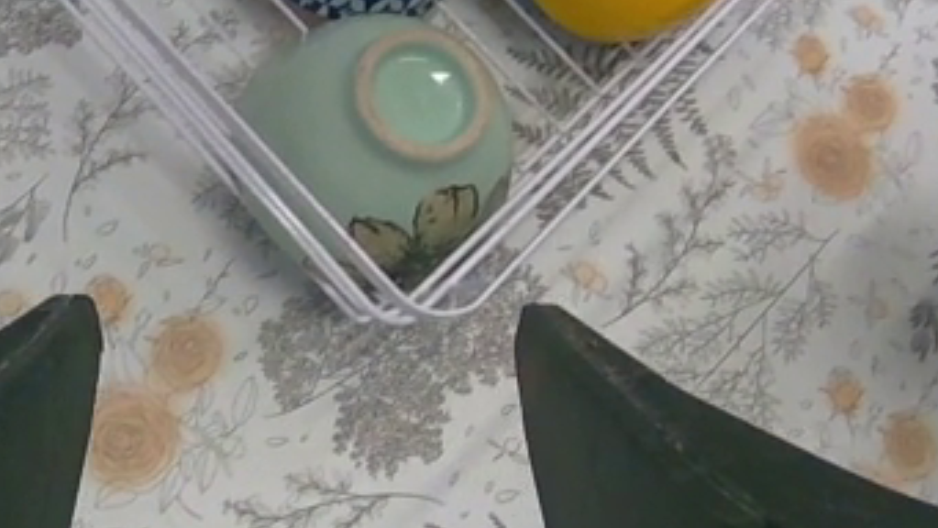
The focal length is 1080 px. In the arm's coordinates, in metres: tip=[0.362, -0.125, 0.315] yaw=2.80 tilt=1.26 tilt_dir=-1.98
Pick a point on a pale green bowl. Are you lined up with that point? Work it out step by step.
Pale green bowl: at (380, 108)
Where the gripper would land if lowered vertically: (160, 510)
Error right in the picture ≈ 0.067 m
Error up in the picture ≈ 0.137 m
Picture right, in the arm's axes = (cos(yaw), sin(yaw)) = (cos(2.80), sin(2.80)) = (-0.942, 0.335)
Picture up, in the arm's axes = (-sin(yaw), cos(yaw)) = (-0.335, -0.942)
Move = error right · picture right + error up · picture up = 0.067 · (-0.942, 0.335) + 0.137 · (-0.335, -0.942) = (-0.109, -0.107) m
New position = tip + move = (0.362, -0.125) + (-0.109, -0.107) = (0.253, -0.232) m
Length of the move = √((-0.109)² + (-0.107)²) = 0.153 m
Lined up (within 0.02 m)? 0.153 ≥ 0.02, so no
